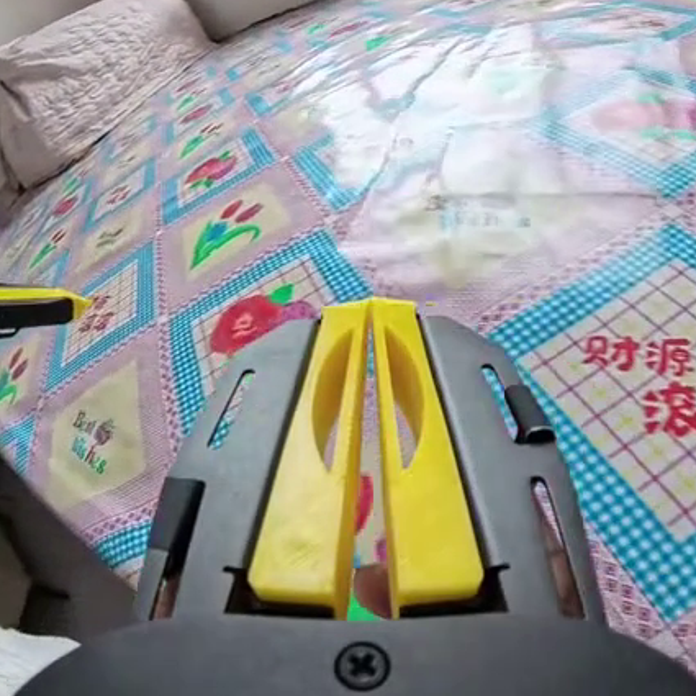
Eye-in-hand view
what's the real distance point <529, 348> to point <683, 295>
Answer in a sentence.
It's about 13.6 centimetres.
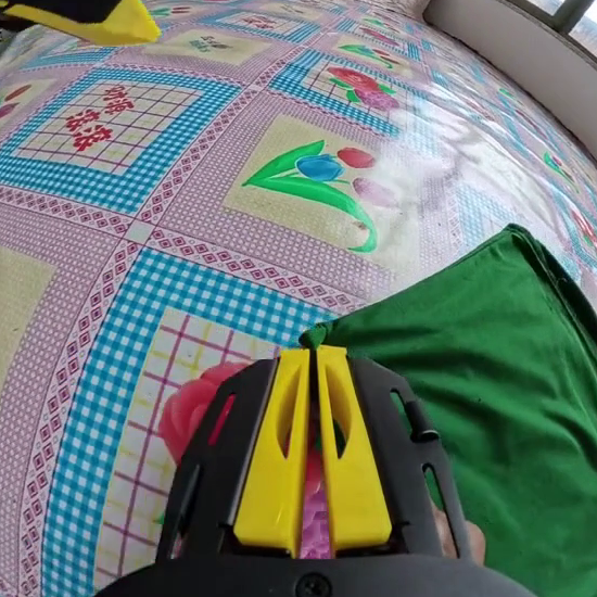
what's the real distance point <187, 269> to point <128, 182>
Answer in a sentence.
It's about 10.7 centimetres.
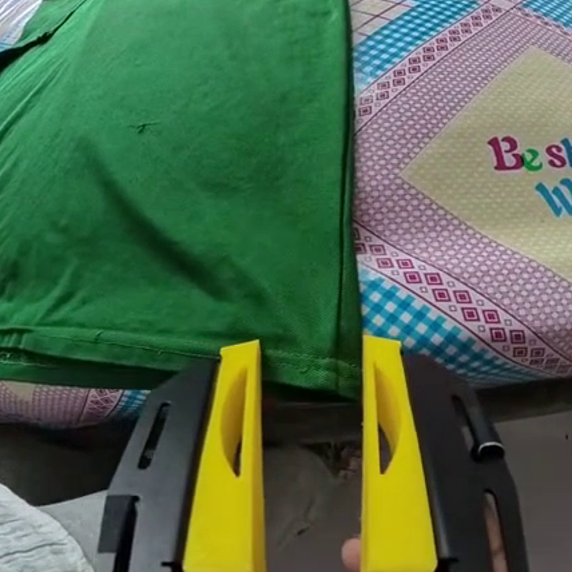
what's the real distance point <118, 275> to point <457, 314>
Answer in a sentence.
It's about 19.7 centimetres.
